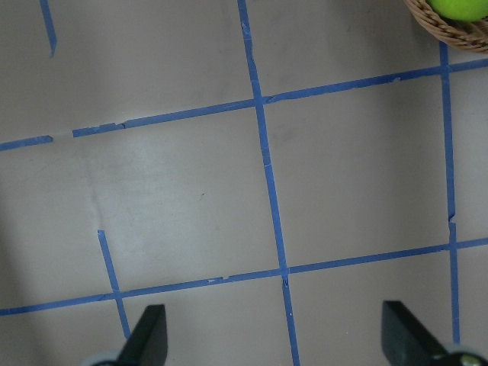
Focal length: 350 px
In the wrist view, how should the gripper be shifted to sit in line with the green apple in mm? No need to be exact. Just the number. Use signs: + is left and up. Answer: (-215, 211)
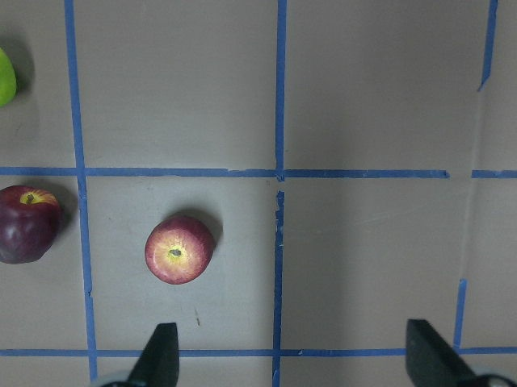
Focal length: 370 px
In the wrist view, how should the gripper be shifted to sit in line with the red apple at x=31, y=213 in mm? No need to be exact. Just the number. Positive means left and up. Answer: (264, 9)
